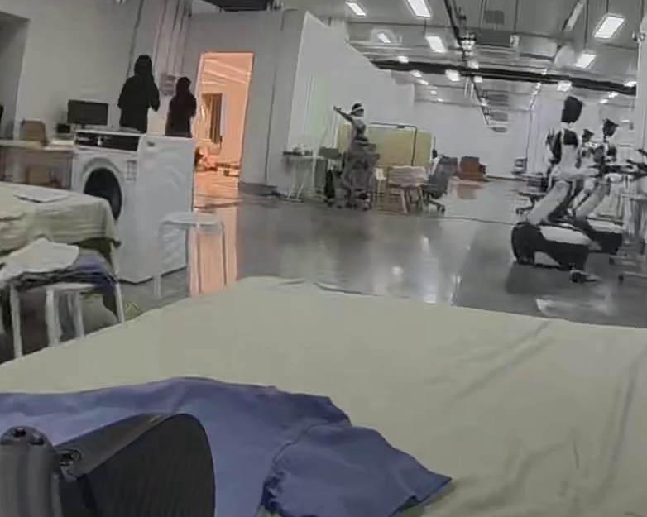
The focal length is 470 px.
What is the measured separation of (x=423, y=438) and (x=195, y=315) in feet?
2.055

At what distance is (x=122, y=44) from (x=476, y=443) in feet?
28.108

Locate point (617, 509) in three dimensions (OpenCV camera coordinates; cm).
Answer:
(30.1, 30.1, 41.4)

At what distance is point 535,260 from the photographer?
3.857 meters

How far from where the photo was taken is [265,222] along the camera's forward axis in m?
5.651

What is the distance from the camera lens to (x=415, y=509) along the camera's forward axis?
46.5 cm

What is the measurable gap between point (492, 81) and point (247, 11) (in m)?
4.630

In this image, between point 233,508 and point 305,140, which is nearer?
point 233,508

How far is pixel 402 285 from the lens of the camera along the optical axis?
3.348 metres

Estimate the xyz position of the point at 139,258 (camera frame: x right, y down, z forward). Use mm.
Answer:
(-1078, 25, 2669)

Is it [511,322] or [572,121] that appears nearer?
[511,322]

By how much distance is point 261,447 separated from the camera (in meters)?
0.576

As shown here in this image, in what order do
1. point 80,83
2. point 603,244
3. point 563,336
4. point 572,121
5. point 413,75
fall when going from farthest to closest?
1. point 413,75
2. point 80,83
3. point 603,244
4. point 572,121
5. point 563,336

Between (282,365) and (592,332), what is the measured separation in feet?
2.410

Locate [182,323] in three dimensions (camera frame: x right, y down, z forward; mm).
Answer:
(-307, 142, 1004)

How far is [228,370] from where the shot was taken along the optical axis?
80.5cm

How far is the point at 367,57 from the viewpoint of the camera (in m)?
8.470

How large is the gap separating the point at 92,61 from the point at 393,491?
8174mm

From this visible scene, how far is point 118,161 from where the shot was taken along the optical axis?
257.4 cm

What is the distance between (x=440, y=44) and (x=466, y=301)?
259.73 inches

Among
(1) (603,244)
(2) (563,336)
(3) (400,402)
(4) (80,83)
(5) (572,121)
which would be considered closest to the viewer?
(3) (400,402)

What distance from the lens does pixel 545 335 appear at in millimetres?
994
